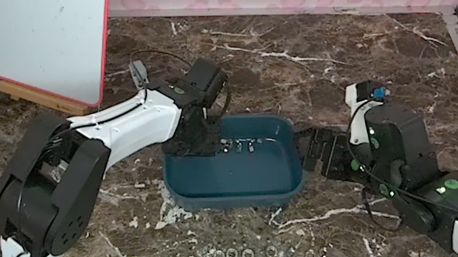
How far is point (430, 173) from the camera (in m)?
0.636
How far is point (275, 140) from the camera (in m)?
0.997
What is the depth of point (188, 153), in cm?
89.7
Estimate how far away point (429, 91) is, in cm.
108.6
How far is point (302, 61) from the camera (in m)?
1.140
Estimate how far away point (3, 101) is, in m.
1.083
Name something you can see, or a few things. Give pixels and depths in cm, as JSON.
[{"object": "pink framed whiteboard", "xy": [31, 1], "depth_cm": 136.0}]
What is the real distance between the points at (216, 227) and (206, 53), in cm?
39.3
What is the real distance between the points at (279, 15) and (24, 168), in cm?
81.6
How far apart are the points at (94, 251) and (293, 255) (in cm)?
33.3
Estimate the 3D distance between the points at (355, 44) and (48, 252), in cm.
85.3
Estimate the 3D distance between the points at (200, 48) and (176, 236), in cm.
43.2
